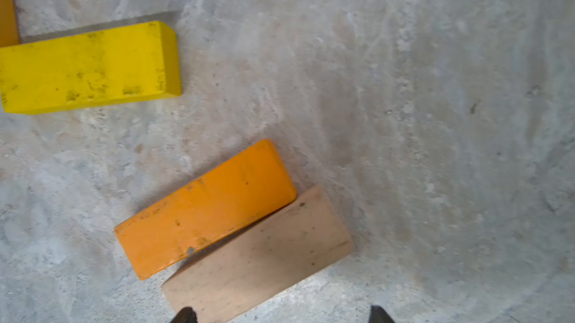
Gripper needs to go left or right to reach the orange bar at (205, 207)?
Left

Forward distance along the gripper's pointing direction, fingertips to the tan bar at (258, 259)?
Approx. 3 centimetres

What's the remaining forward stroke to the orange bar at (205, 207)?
Approx. 4 centimetres

